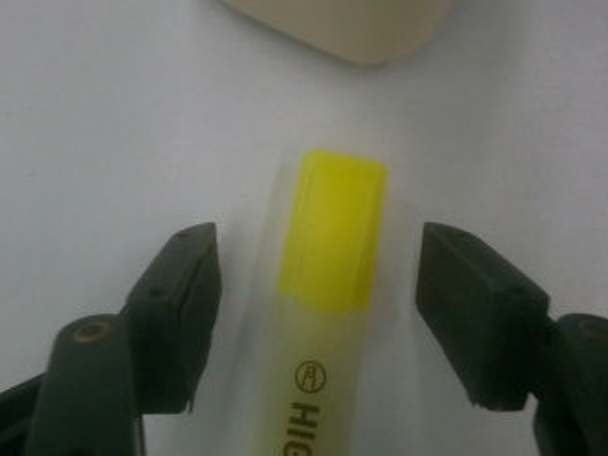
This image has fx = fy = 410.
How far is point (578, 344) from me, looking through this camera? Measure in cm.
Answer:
That's 6.4 centimeters.
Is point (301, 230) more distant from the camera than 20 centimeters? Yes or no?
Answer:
no
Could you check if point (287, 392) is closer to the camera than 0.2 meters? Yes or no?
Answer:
yes
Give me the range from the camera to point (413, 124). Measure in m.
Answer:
Point (413, 124) sits about 0.130 meters away.
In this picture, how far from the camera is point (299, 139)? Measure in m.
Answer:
Roughly 0.125 meters from the viewpoint.
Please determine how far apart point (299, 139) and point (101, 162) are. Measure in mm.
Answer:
Looks like 59 millimeters.
